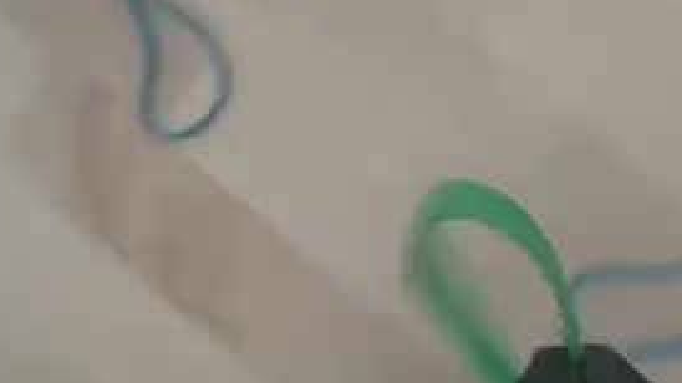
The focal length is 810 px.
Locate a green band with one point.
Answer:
(476, 282)

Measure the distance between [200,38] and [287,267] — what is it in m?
0.086

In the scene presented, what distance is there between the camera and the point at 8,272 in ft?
1.075

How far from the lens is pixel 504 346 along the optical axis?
0.272 metres

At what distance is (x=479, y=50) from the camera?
0.891 feet

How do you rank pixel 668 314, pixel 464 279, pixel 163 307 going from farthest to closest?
pixel 163 307 → pixel 464 279 → pixel 668 314

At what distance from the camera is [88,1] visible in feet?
1.028

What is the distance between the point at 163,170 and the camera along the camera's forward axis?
30.8 centimetres

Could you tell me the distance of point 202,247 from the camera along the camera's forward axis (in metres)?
0.304

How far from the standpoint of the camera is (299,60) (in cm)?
29.1

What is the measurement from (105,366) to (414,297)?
0.397ft

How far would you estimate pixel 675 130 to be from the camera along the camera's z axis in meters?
0.253

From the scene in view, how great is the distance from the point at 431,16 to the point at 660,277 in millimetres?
117

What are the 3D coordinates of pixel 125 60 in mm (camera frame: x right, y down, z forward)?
(-75, -46, 310)

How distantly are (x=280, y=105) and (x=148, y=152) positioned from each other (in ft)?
0.173

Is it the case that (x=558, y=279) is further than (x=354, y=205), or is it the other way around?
(x=354, y=205)

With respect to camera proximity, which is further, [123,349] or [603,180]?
[123,349]

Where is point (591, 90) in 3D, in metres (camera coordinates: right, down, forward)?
(0.083, -0.034, 0.261)
